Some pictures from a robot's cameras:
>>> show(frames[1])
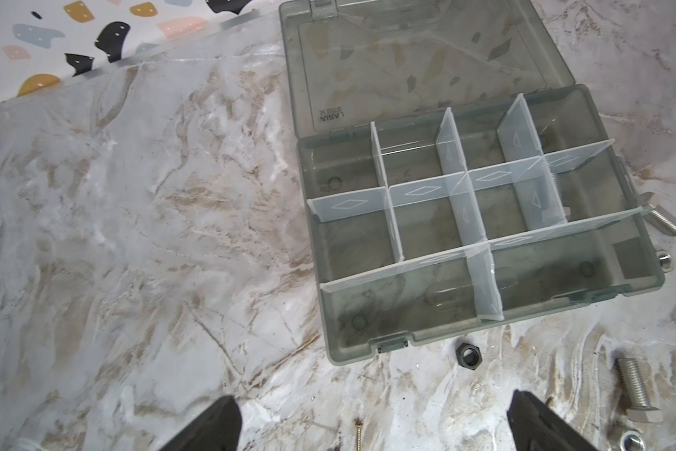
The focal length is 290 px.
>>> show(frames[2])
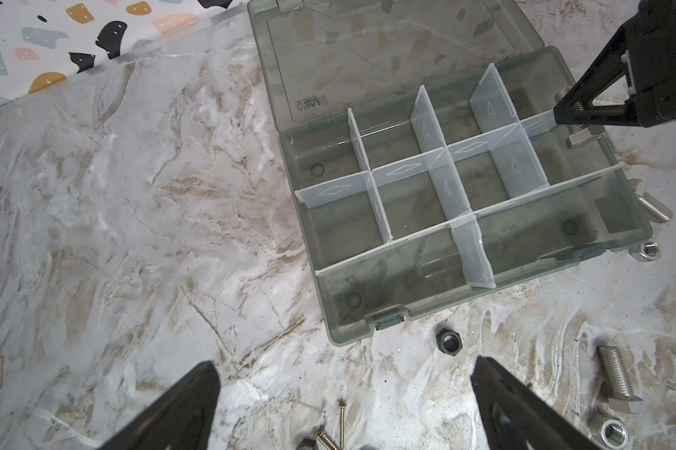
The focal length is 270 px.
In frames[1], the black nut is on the right.
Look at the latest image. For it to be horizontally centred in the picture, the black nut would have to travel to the left.
